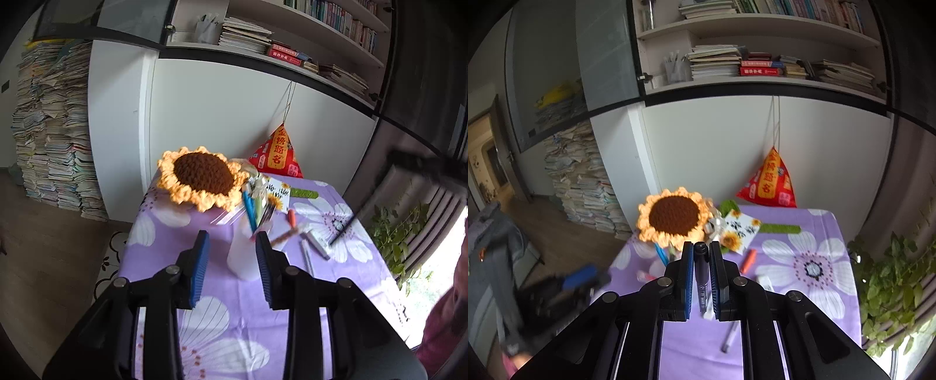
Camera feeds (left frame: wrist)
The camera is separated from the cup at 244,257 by 23.0 centimetres.
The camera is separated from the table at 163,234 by 29.7 centimetres.
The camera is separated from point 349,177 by 89.2 centimetres.
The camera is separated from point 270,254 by 9.4 centimetres.
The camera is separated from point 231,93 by 57.6 centimetres.
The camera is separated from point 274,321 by 20.7 centimetres.
